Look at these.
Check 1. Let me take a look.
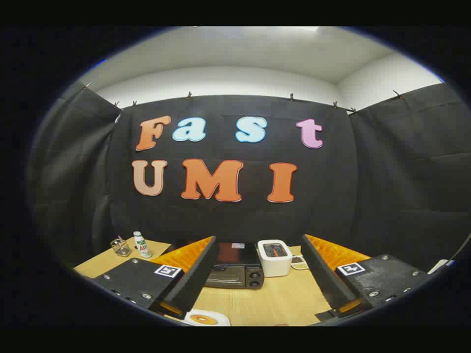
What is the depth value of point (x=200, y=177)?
98 cm.

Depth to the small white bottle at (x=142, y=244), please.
62 cm.

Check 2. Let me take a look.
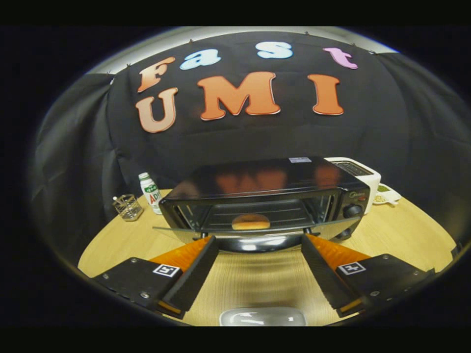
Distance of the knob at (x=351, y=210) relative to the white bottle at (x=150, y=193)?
59 cm.

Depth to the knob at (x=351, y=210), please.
20 cm.

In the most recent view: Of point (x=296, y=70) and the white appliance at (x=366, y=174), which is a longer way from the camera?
Point (x=296, y=70).

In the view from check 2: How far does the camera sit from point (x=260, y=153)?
80 cm.

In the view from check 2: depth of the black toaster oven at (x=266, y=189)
24 cm.

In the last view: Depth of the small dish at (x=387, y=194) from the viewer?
39 cm.

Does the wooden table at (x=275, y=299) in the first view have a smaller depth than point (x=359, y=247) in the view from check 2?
No.

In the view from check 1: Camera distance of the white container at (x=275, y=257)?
54 cm.

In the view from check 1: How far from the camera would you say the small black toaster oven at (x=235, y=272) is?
44 cm.

